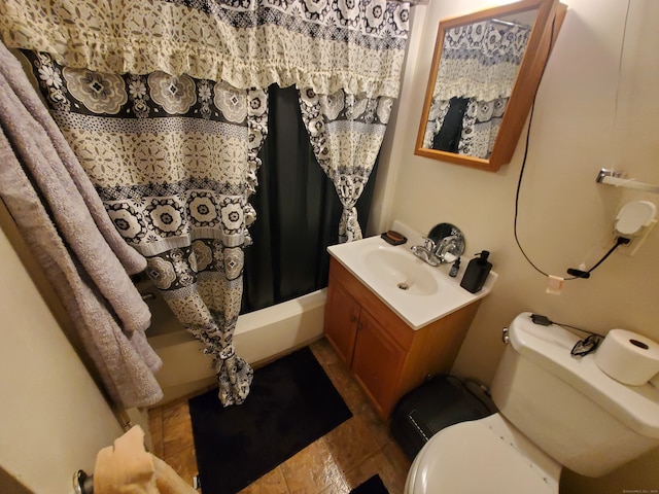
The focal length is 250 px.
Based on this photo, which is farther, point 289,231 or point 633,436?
point 289,231

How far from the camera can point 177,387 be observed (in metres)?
1.31

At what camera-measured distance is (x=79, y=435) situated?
1.76 ft

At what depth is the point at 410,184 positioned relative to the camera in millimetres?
1356

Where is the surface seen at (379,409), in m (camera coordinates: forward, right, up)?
(1.23, 0.24, -0.79)

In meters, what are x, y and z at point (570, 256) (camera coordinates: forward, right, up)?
(0.84, 0.80, -0.03)

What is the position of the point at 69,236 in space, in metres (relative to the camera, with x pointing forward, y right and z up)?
(0.56, -0.57, 0.02)

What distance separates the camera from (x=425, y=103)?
1153mm

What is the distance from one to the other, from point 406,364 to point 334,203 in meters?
0.85

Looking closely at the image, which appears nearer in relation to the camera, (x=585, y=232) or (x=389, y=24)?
(x=585, y=232)

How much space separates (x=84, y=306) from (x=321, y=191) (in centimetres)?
100

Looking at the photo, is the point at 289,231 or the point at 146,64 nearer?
the point at 146,64

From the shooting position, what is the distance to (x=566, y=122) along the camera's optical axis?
2.59ft

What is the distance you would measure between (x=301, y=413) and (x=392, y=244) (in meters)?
1.01

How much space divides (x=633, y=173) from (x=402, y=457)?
138 centimetres

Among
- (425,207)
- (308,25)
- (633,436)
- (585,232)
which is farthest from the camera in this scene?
(425,207)

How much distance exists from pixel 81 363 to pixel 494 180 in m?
1.45

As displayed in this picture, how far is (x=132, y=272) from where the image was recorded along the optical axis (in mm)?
791

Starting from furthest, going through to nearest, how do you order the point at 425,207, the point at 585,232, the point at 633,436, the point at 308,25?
the point at 425,207 → the point at 308,25 → the point at 585,232 → the point at 633,436

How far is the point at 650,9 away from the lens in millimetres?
625

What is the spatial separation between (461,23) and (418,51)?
0.84ft

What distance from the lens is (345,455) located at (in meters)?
1.18

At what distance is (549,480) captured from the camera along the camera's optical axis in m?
0.80
